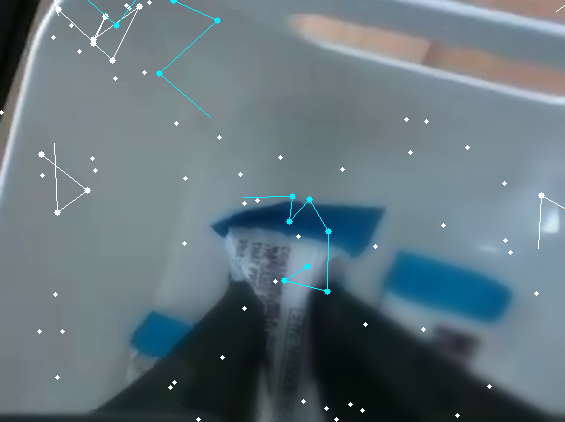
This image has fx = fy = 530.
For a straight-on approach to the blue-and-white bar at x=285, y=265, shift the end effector 0.1 centimeters to the left and 1.3 centimeters up.
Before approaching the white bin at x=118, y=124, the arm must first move 3.8 centimeters to the left and 3.2 centimeters up.
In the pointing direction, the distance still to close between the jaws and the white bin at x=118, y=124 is 2.8 centimeters.
